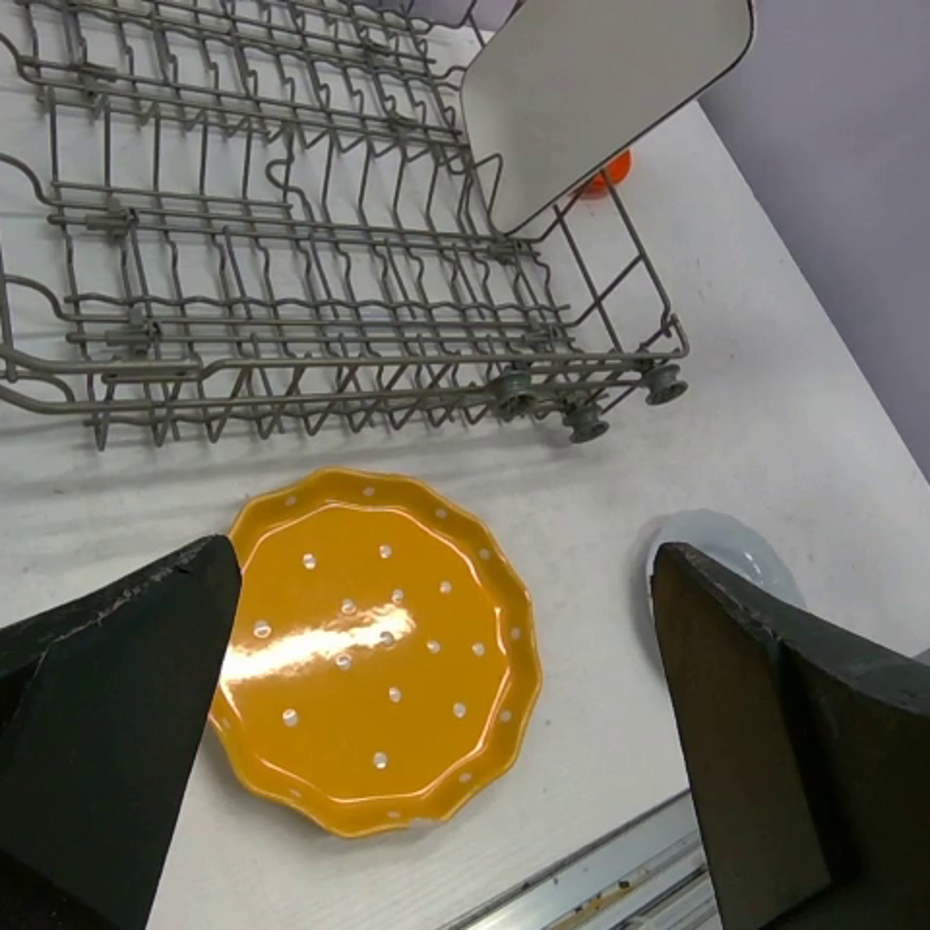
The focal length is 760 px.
Question: Gripper needs to go left or right to reach the dish rack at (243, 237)?
Answer: Left

Question: how far the yellow plate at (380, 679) from gripper fingers
(Unit: cm) No need to be exact.
Answer: Approximately 28cm

Question: remaining fingertip advance to the dish rack in cm? No need to be exact.
Answer: Approximately 36cm

